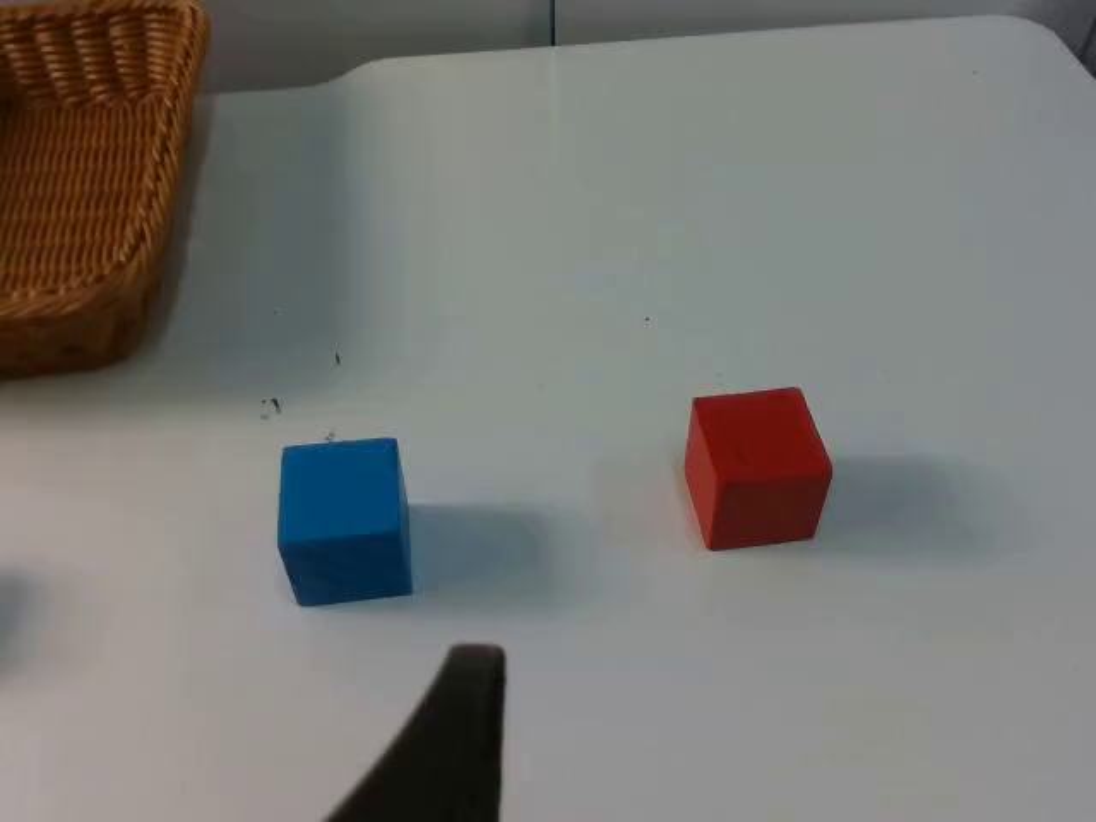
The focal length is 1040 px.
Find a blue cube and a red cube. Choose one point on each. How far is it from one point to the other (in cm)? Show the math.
Blue cube: pixel (345, 521), depth ≈ 42.3 cm
Red cube: pixel (757, 466), depth ≈ 43.5 cm
Offset in the image plane ≈ 17.1 cm
Depth offset = 43.5 − 42.3 = 1.2 cm
Total distance = √(offset in the image plane² + depth offset²) = √(17.1² + 1.2²) = 17.1 cm
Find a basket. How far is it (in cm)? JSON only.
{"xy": [88, 173], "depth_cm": 65.6}
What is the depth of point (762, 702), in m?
0.42
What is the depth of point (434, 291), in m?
0.59
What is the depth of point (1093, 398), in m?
0.53
